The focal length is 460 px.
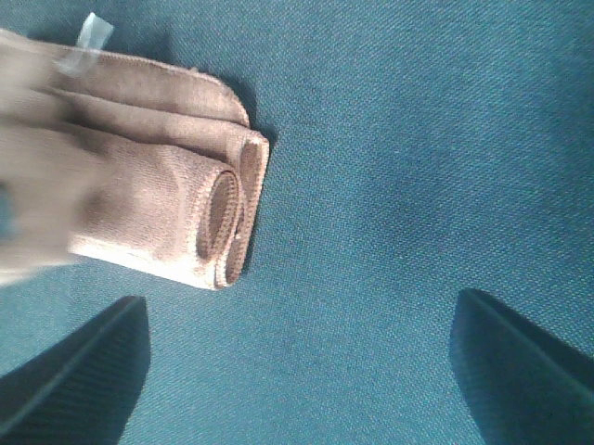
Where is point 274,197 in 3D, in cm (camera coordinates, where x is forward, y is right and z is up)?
(25.3, -1.3, 0.5)

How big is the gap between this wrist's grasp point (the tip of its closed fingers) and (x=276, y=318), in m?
0.14

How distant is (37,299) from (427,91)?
266mm

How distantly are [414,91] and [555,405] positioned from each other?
0.585 ft

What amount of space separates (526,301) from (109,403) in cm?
19.5

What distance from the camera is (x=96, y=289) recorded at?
286 millimetres

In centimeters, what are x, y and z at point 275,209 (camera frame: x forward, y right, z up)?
(25.3, -1.2, -0.2)

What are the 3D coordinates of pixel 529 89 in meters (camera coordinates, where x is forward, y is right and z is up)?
(0.217, 0.107, 0.054)

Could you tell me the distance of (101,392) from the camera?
9.3cm

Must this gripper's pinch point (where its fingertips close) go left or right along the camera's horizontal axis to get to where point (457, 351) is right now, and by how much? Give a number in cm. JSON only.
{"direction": "right", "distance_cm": 4.0}

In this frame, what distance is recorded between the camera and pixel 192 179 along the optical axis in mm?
221

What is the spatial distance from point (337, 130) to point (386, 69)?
3.8cm

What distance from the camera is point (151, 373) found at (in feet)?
0.92

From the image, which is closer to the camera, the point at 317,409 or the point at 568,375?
the point at 568,375

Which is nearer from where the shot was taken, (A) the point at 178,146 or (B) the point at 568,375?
(B) the point at 568,375

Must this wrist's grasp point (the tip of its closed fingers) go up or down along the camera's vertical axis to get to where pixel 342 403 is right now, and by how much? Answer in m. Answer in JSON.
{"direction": "down", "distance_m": 0.075}

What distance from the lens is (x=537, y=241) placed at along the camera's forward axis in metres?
0.22

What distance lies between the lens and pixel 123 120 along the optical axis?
253 mm

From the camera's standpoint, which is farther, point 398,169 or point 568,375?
point 398,169

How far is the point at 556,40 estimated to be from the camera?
21.3 centimetres

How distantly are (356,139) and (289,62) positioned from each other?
0.05 meters

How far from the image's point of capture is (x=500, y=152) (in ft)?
0.73

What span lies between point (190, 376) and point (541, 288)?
195 mm

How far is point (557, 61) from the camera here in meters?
0.21

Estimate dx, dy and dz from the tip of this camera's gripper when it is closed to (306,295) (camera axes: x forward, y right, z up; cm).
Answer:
(13.2, 0.5, -1.7)
